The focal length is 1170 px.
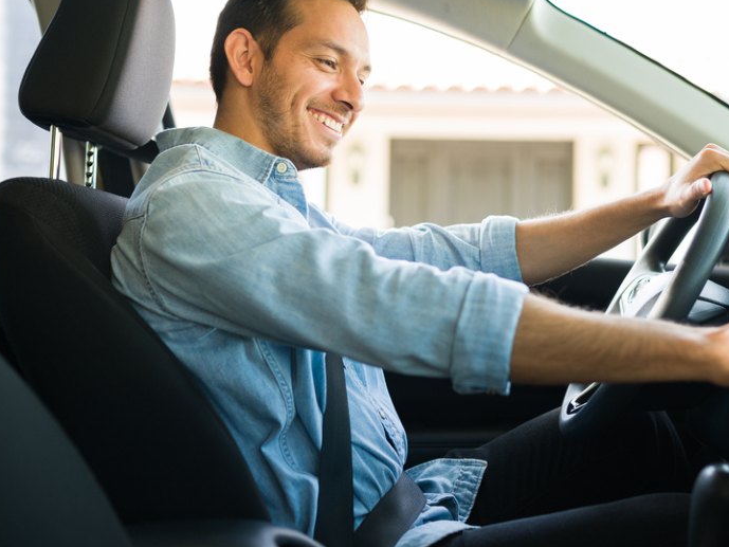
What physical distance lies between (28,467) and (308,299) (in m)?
0.33

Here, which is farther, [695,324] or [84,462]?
[695,324]

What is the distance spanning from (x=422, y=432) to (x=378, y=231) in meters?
0.47

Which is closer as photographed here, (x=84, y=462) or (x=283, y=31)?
(x=84, y=462)

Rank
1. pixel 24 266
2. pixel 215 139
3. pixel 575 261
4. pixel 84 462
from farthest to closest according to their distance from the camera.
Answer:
pixel 575 261
pixel 215 139
pixel 24 266
pixel 84 462

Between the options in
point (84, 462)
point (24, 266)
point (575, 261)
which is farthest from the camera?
point (575, 261)

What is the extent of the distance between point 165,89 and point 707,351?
92 cm

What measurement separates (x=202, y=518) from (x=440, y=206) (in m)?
6.91

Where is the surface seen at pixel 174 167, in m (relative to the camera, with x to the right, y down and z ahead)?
(-0.24, -0.13, 1.48)

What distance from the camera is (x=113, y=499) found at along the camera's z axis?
1254mm

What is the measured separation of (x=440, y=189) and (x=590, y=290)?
5724 mm

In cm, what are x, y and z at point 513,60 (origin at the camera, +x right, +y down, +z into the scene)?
(29, -41, 226)

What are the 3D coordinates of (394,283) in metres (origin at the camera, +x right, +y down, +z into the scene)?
(0.03, 0.01, 1.20)

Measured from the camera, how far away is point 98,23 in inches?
60.4

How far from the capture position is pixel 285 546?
114 centimetres

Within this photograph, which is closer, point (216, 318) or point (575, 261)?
point (216, 318)

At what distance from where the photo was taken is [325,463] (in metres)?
1.42

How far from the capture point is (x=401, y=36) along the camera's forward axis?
8.58ft

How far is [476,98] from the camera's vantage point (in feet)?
24.2

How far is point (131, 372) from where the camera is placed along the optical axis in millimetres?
1241

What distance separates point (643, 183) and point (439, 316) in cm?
602

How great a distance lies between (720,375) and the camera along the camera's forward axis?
1.08 m

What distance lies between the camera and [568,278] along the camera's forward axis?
2.40 metres
